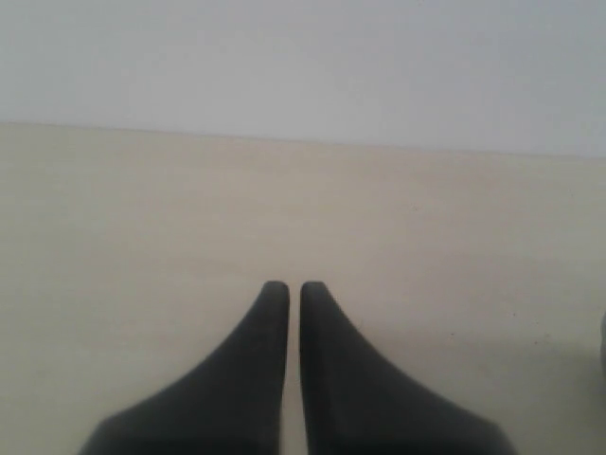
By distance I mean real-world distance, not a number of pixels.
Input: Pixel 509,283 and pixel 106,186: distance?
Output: 45.3 cm
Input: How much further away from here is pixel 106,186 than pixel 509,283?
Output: 12.1 cm
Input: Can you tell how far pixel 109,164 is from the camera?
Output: 60.5 cm
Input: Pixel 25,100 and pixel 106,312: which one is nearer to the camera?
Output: pixel 106,312
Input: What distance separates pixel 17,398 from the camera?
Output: 31.4 cm
